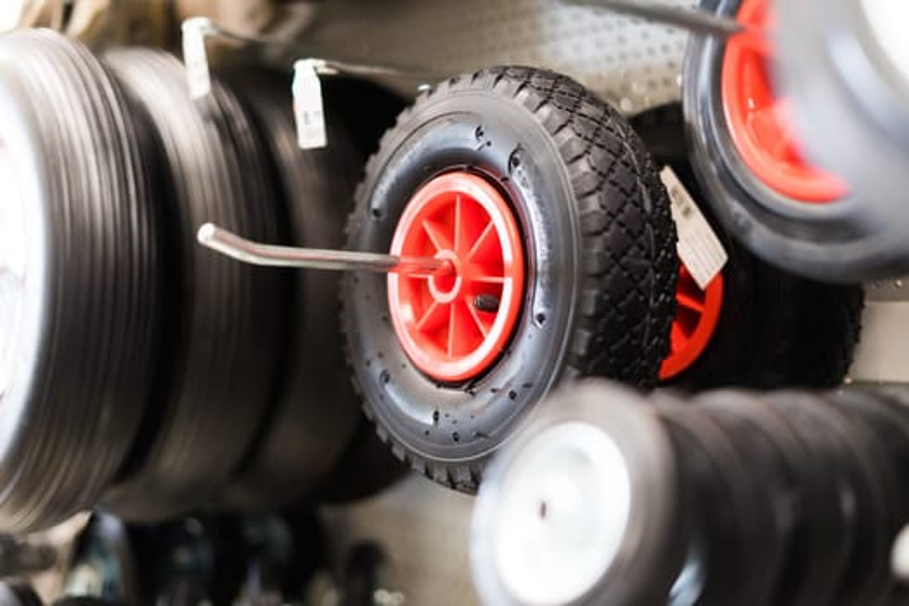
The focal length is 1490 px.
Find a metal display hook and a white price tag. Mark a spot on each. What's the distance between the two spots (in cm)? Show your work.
Metal display hook: at (317, 257), depth ≈ 83.3 cm
White price tag: at (693, 232), depth ≈ 91.0 cm
Difference across the image ≈ 22.3 cm
Depth difference = 91.0 - 83.3 = 7.7 cm
Distance = √(difference across the image² + depth difference²) = √(22.3² + 7.7²) = 23.6 cm
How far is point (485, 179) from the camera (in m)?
0.850
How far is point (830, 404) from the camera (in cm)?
68.2
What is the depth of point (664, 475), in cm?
61.7
